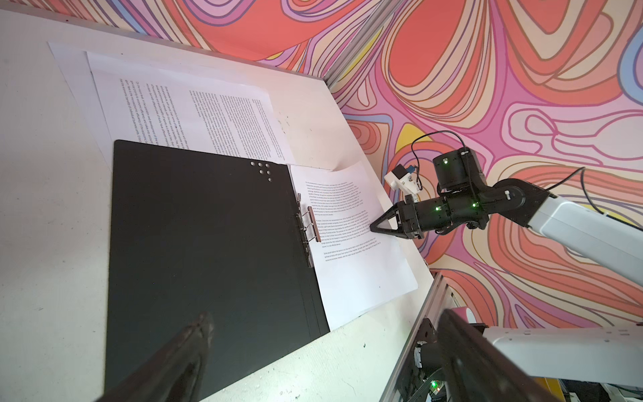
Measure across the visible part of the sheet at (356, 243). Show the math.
True span ≈ 31.3 cm
Endpoints: (337, 171), (373, 307)
Span in the image = √((373 - 337)² + (307 - 171)²) = 141 px
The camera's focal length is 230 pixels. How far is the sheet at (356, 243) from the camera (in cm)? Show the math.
Depth = focal length · true span / span in the image = 230 · 31.3 / 141 = 51.1 cm
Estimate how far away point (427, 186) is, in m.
0.698
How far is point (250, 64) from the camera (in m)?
0.571
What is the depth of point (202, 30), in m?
0.466
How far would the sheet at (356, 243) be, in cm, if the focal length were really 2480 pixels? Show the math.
Depth = focal length · true span / span in the image = 2480 · 31.3 / 141 = 550.5 cm
